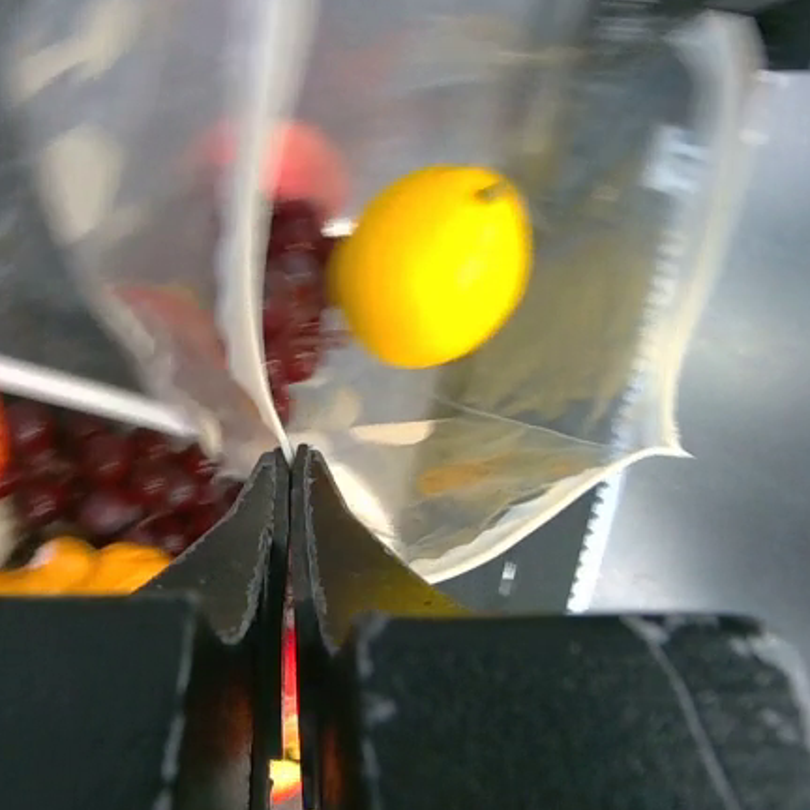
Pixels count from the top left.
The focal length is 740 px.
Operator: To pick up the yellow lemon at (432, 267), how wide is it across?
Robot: The yellow lemon at (432, 267): about 8 centimetres.
